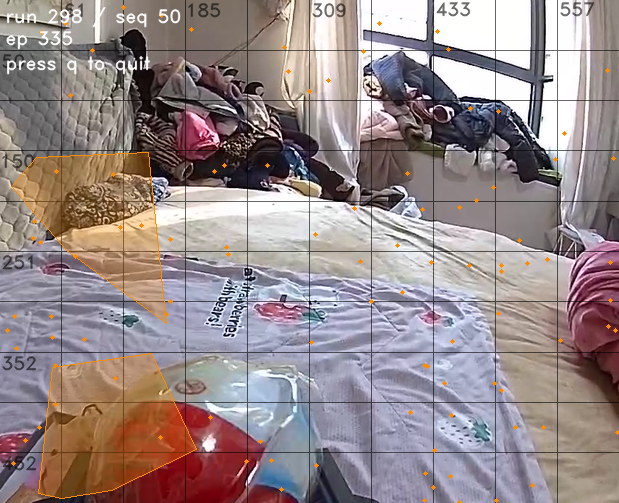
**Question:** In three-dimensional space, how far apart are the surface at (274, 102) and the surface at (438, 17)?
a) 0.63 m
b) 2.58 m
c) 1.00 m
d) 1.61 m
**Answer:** d)

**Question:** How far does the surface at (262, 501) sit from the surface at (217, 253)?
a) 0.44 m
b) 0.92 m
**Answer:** b)

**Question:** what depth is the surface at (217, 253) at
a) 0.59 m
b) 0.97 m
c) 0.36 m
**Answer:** b)

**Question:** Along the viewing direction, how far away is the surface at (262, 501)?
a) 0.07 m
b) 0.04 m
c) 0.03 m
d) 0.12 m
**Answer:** a)

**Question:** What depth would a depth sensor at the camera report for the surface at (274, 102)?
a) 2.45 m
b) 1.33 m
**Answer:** a)

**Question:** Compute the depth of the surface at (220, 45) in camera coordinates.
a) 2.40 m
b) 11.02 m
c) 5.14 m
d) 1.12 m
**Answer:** a)

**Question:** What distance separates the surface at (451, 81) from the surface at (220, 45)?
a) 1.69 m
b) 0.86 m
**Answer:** a)

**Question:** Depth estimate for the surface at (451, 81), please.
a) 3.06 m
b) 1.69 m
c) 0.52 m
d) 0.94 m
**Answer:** a)

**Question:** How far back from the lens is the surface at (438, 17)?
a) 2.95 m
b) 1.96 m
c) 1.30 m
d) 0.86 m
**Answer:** a)

